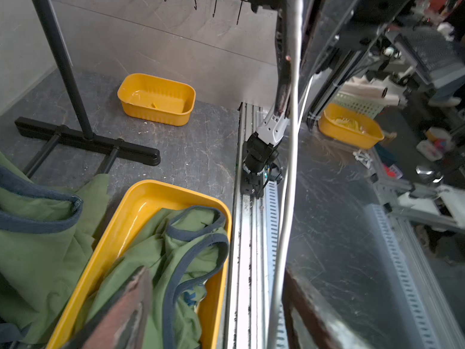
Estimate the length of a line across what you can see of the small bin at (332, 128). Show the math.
Physical size ~ 25.1 cm
Edges: (321, 116), (382, 139)
Size in the image = sqrt((382 - 321)**2 + (139 - 116)**2) = 65 px
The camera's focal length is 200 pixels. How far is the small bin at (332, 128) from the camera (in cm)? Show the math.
Depth = focal length * physical size / size in the image = 200 * 25.1 / 65 = 77.2 cm
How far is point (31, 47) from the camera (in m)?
0.673
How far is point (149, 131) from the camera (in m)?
0.665
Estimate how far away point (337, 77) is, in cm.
69.8
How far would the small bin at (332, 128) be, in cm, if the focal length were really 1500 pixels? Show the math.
Depth = focal length * physical size / size in the image = 1500 * 25.1 / 65 = 579.2 cm
